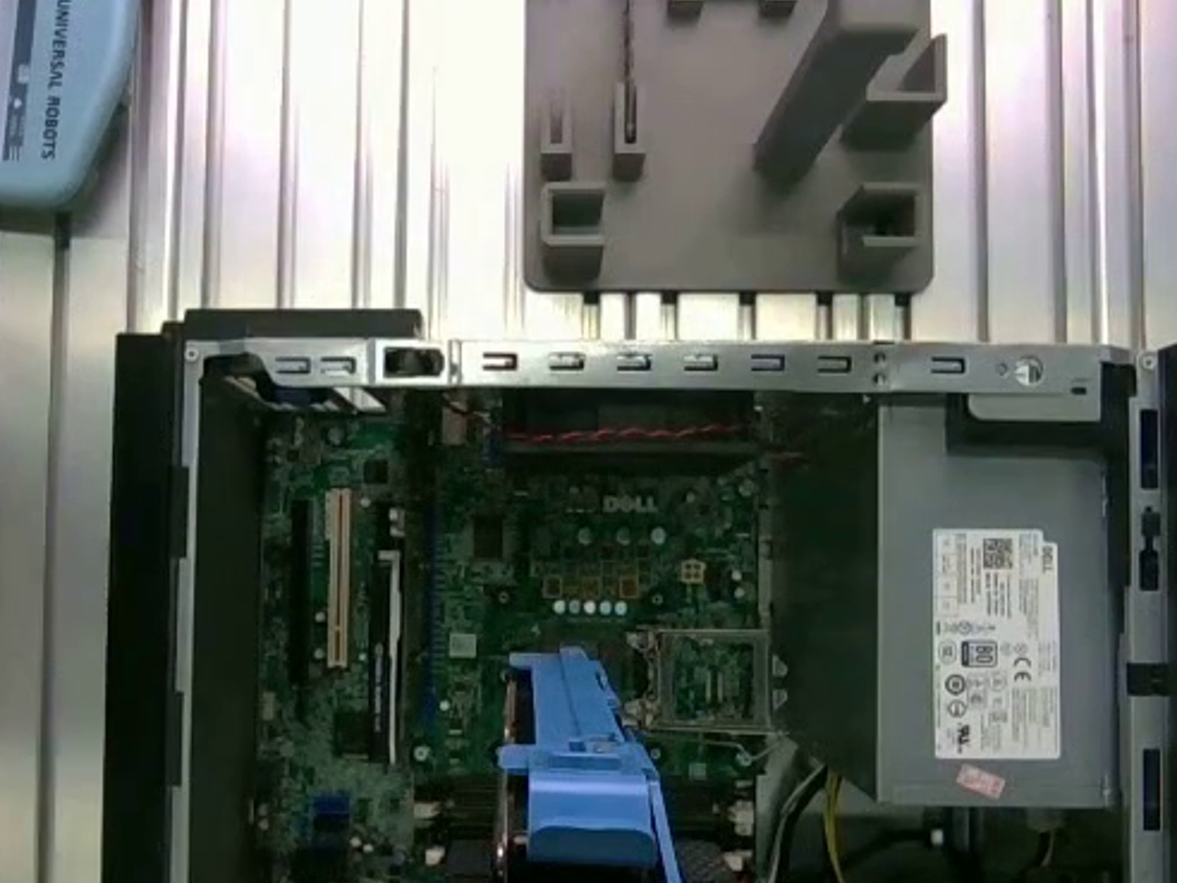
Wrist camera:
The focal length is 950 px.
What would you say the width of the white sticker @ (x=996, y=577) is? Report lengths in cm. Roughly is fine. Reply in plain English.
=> For the white sticker @ (x=996, y=577), the width is 4 cm.
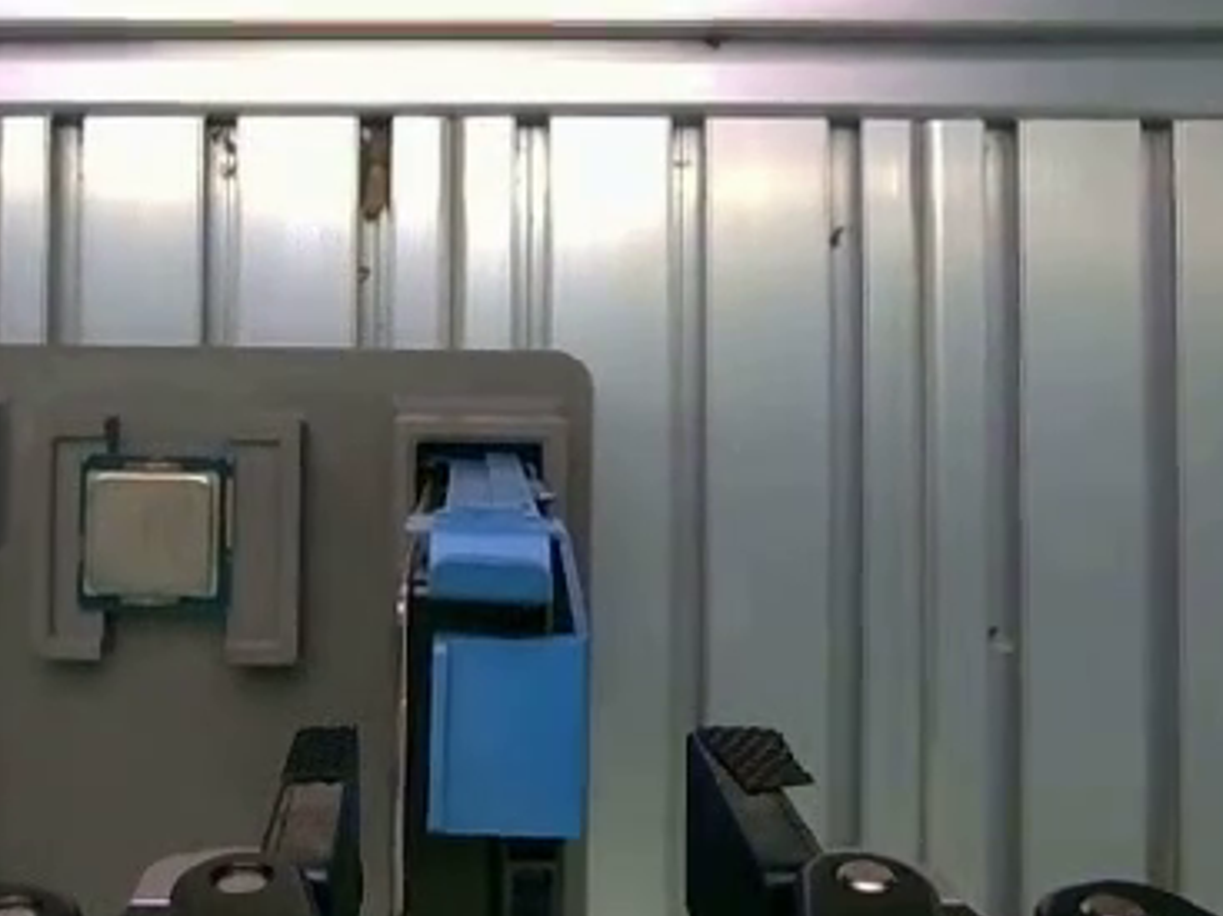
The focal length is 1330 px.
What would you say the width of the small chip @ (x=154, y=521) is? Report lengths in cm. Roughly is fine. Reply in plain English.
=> For the small chip @ (x=154, y=521), the width is 3 cm.
